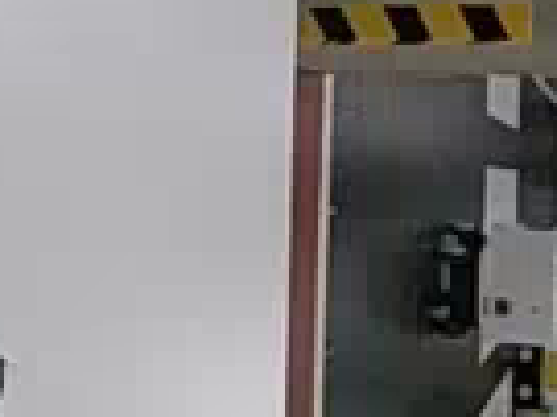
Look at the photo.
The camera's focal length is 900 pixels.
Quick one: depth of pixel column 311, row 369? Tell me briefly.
Approximately 315.8 centimeters.
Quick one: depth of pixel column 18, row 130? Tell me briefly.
Approximately 36.3 centimeters.
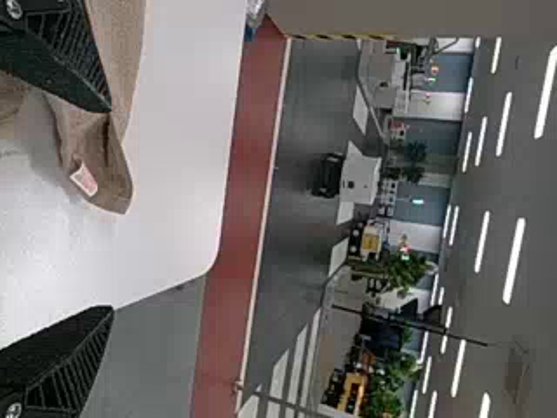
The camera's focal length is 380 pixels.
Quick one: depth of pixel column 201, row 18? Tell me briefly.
Approximately 41.3 centimeters.
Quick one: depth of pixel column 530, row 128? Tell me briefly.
Approximately 615.9 centimeters.
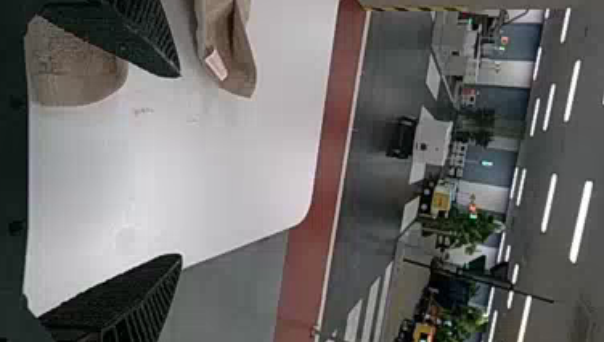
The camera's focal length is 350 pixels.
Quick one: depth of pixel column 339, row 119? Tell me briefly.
Approximately 280.0 centimeters.
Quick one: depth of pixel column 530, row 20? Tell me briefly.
Approximately 1122.8 centimeters.
